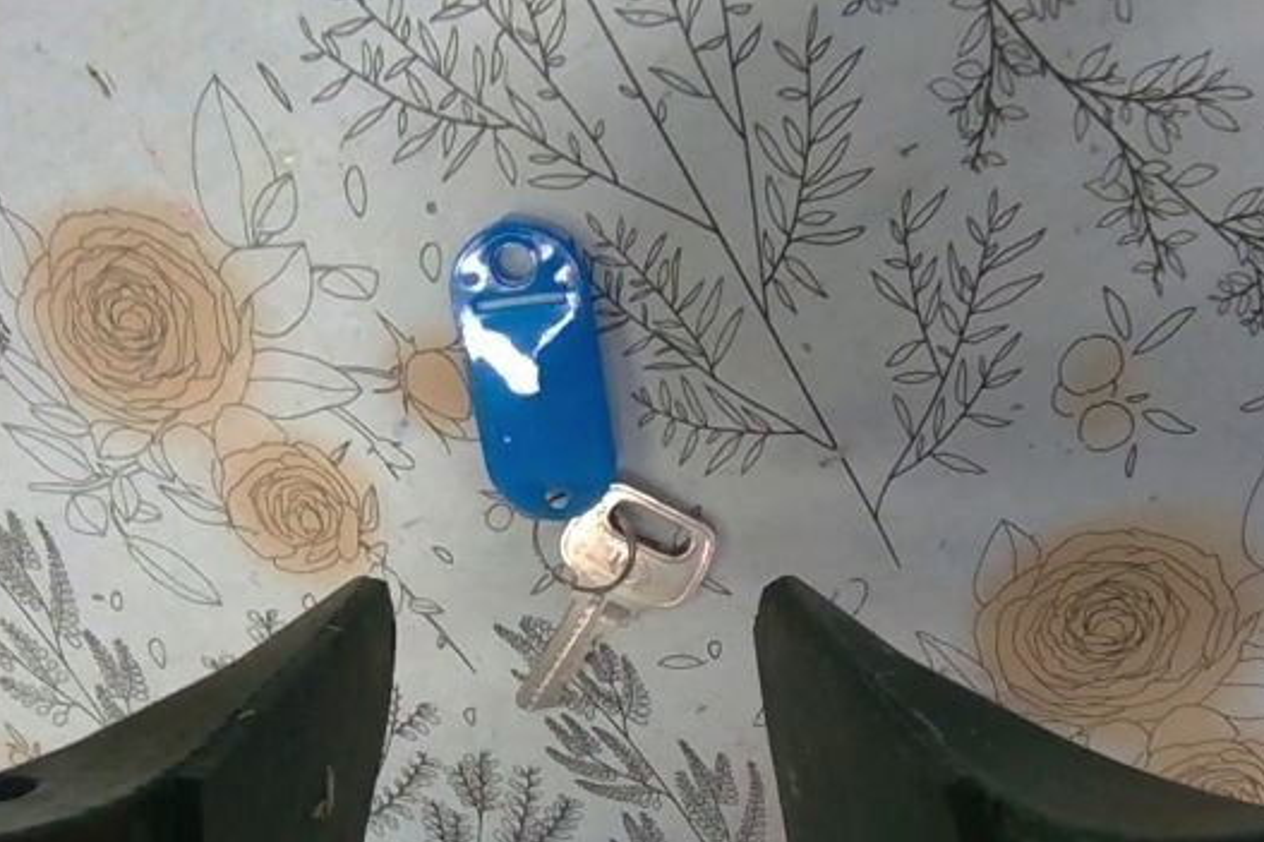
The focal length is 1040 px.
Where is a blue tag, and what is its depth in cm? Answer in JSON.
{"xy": [521, 272], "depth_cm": 15.7}
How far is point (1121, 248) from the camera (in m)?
0.146
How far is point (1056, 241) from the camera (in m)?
0.147
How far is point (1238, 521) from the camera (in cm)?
16.1
